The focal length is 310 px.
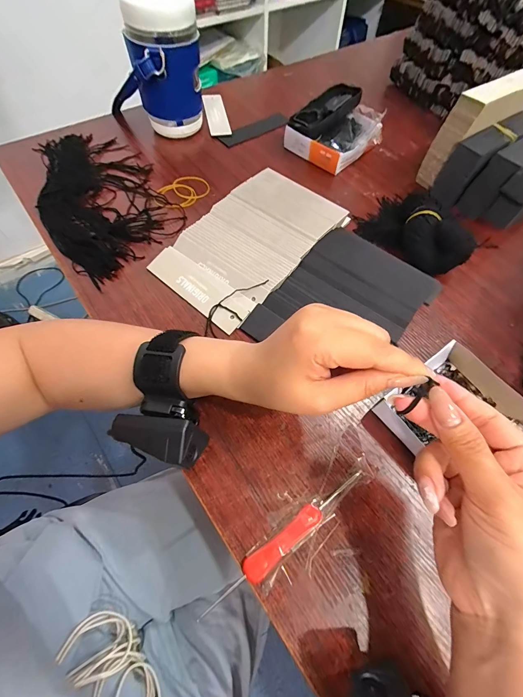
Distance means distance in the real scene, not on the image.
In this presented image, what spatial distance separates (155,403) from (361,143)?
0.45m

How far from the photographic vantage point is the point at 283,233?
1.141ft

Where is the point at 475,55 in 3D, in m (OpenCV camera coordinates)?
(0.316, -0.433, 0.459)

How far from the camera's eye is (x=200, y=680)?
12.08 inches

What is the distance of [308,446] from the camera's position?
0.840ft

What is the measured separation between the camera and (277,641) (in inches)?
28.65

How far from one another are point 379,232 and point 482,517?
324 mm

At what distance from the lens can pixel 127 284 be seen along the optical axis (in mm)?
330

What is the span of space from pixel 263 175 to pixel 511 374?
35.1 centimetres

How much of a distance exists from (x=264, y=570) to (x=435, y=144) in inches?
20.02

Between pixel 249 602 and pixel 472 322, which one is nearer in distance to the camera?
pixel 472 322

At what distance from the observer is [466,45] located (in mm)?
465

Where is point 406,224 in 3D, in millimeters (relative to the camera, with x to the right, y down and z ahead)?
(161, -138, 346)

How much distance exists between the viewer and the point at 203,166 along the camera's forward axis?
1.510ft

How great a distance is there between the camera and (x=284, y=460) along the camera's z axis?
0.25 meters

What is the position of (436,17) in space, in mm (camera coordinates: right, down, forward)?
(278, -525, 493)

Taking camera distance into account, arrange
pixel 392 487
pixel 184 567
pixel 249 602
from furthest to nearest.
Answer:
pixel 249 602, pixel 184 567, pixel 392 487

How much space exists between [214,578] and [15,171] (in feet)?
1.81

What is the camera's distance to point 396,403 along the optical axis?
0.566ft

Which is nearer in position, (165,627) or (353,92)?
(165,627)

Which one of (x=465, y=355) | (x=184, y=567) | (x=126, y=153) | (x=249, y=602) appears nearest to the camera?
(x=465, y=355)

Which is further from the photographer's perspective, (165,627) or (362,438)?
(165,627)

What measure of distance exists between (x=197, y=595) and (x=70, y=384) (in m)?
0.28
